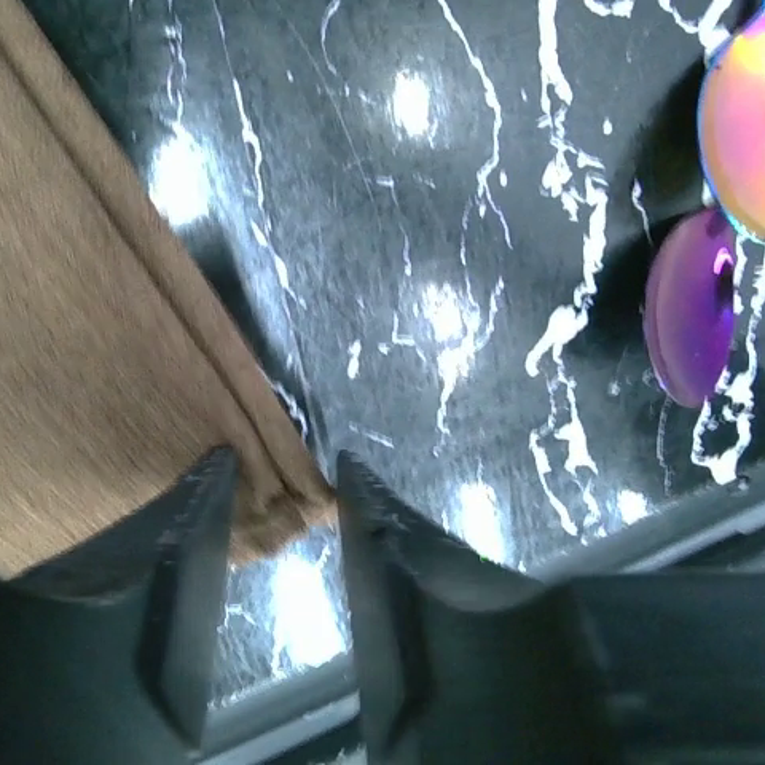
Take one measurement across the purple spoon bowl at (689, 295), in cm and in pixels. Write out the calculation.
Real span ≈ 5.3 cm
Edges: (687, 405), (691, 215)
Span in the image = √((691 - 687)² + (405 - 215)²) = 190 px
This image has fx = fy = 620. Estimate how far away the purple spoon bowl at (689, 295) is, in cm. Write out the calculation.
Depth = focal length × real span / span in the image = 620 × 5.3 / 190 = 17.3 cm
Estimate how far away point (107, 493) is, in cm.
14.7
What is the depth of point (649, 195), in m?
0.167
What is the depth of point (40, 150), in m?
0.120
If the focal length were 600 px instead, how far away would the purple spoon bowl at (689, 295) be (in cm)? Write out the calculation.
Depth = focal length × real span / span in the image = 600 × 5.3 / 190 = 16.7 cm
